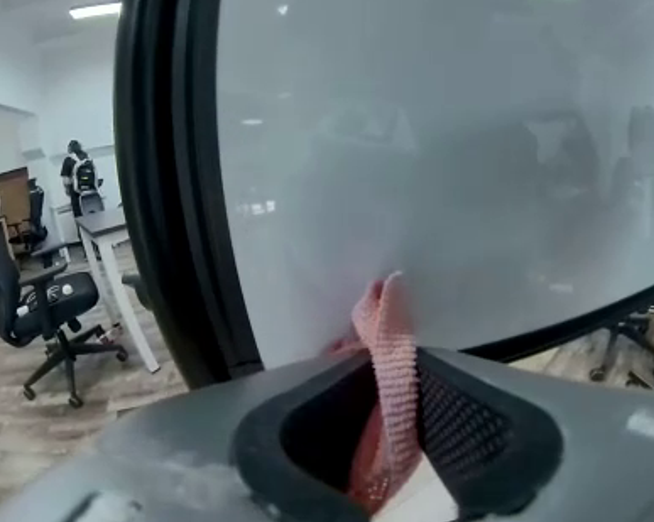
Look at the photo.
pixel (379, 161) distance from viewpoint: 10.5 cm
the cloth at (387, 364) camera range: 8.2 cm
viewer distance to pixel (523, 88): 8.8 cm
line length the cloth at (387, 364) to pixel (303, 331): 6.0 cm
distance from pixel (523, 88) to pixel (374, 242): 11.4 cm
pixel (379, 161) / pixel (539, 163) distance: 9.1 cm
measured depth of pixel (539, 163): 10.1 cm
